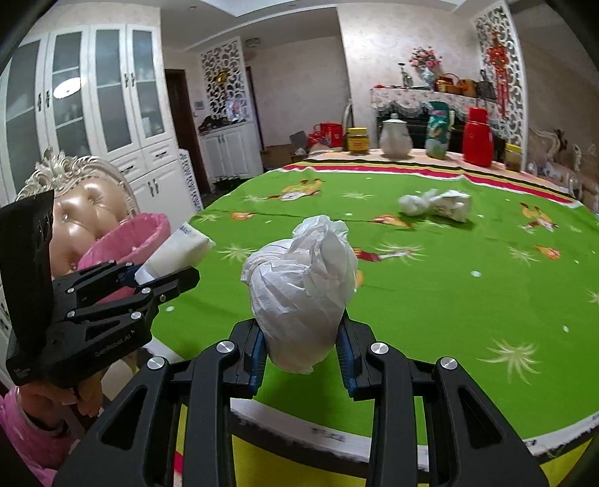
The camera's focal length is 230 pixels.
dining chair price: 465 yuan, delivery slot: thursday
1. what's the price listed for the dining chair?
the dining chair is listed at 465 yuan.
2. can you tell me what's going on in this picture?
a black gripper is holding a crumpled white bundle over a table with a patterned cover, while another gripper on the left holds a white tube near a bin, with cabinets and a decorated room behind.
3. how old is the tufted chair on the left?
i can't tell how old the chair is just from a photo.
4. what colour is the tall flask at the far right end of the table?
the tall flask over there is red.
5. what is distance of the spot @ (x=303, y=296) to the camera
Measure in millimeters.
roughly 93 mm
